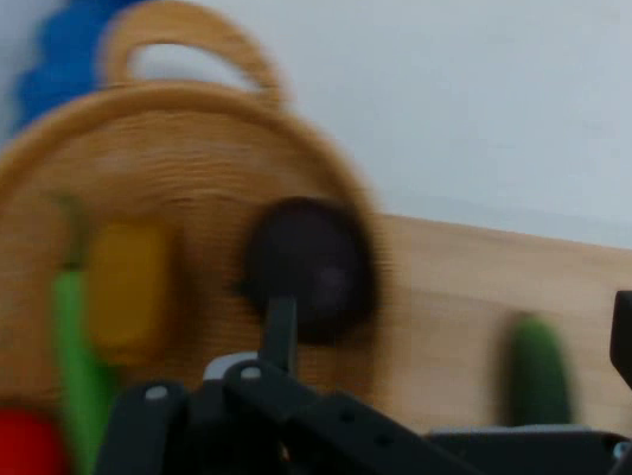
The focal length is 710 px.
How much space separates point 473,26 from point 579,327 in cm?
21.7

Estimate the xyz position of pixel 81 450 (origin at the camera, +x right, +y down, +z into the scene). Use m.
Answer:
(-0.135, 0.123, 0.422)

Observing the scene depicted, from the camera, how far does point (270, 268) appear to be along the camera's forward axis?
383 millimetres

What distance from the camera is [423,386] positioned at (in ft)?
1.39

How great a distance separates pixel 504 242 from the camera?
43.9cm

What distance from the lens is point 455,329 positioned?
1.410ft

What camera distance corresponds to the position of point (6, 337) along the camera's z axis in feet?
1.48

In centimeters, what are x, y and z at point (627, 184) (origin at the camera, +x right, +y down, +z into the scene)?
(19.6, -3.3, 44.8)

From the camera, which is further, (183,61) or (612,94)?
(183,61)

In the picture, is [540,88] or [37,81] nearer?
[540,88]

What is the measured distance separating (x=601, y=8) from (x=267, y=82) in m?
0.25

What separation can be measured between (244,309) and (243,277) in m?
0.06

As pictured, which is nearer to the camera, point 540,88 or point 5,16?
point 540,88

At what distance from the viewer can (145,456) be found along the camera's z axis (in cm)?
11.1

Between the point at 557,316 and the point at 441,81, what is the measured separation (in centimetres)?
17.6

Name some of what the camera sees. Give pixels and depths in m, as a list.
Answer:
- slim green vegetable (76, 354): 0.428 m
- board (454, 293): 0.435 m
- long cucumber (540, 369): 0.382 m

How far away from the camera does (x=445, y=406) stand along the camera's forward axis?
0.42m

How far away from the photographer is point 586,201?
0.45 meters
